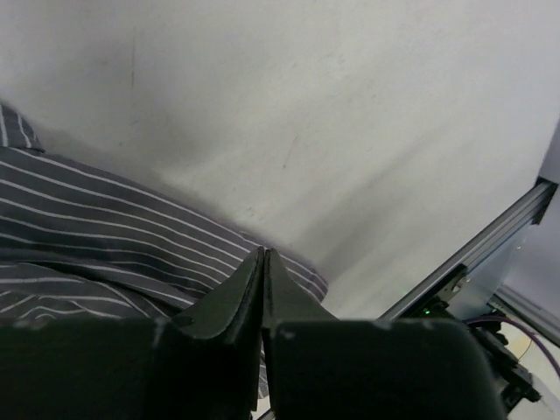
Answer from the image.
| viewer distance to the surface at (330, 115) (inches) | 8.3 |
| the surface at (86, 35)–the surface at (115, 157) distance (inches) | 1.9 |
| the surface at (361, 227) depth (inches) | 11.8 |
